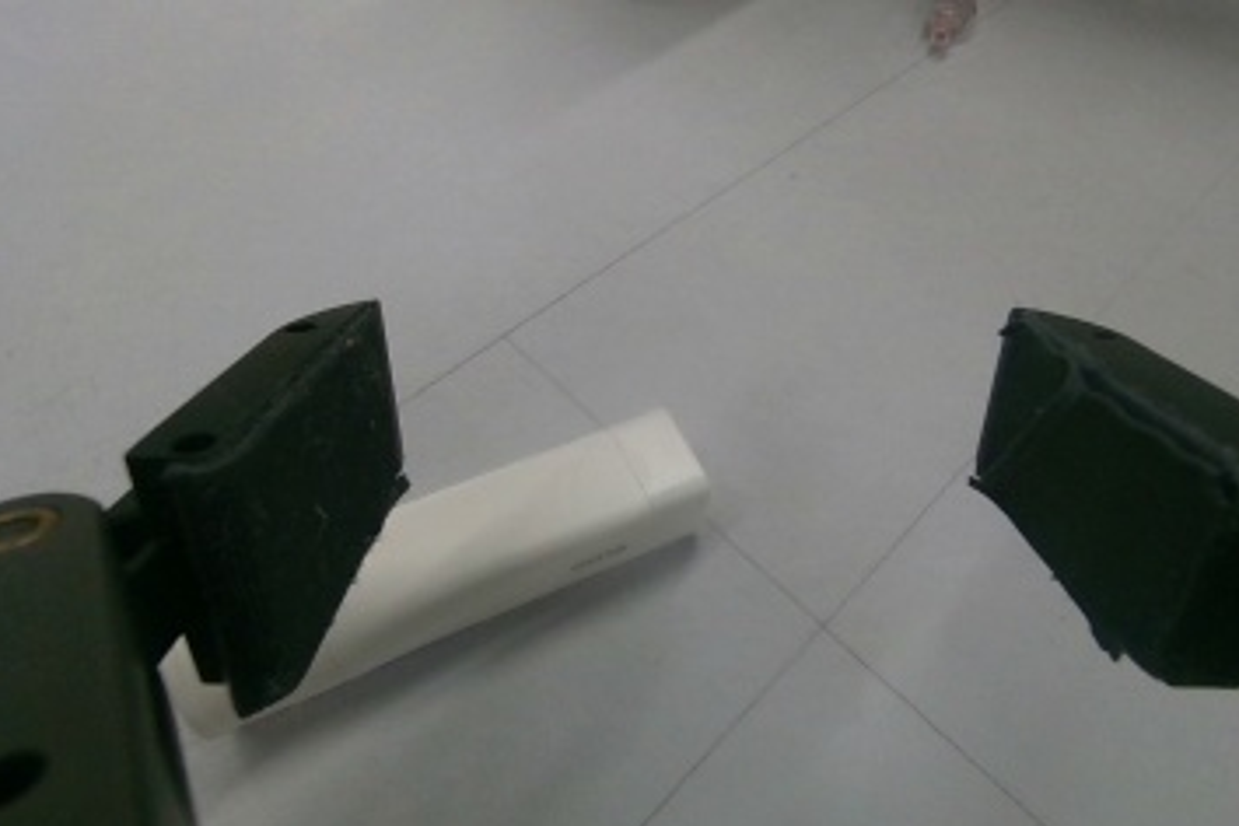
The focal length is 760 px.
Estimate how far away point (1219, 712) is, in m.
0.135
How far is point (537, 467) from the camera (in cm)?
13.3
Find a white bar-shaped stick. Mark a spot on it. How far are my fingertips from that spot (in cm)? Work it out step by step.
Where the fingertips would meet: pixel (674, 387), depth ≈ 10.8 cm
White bar-shaped stick: pixel (512, 540), depth ≈ 12.5 cm
Ahead = object depth - fingertip depth = 12.5 - 10.8 = 1.7 cm
Right of the fingertips ≈ -2.6 cm
Down from the fingertips ≈ 2.4 cm
Straight-line distance = √(ahead² + right² + down²) = √(1.7² + (-2.6)² + 2.4²) = 3.9 cm
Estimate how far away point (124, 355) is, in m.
0.164
